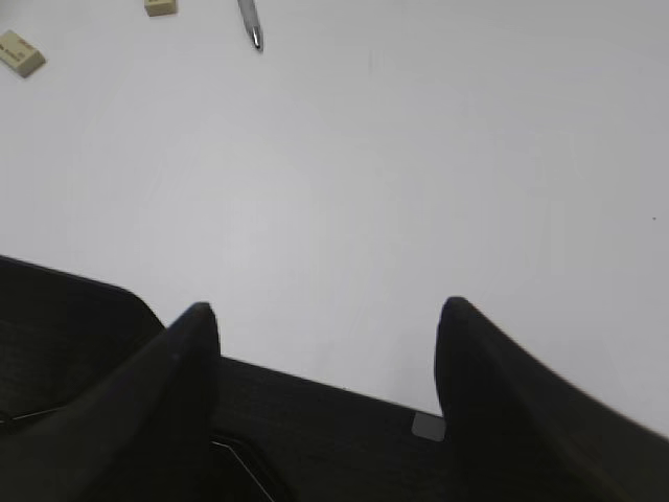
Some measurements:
Hit the yellow eraser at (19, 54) sideways toward the nearest side edge of the frame. Which way is that, right or left?
1. left
2. right

1

From the camera's view, which way, right or left, would the yellow eraser need to slide to meet the gripper?
1. left
2. right

2

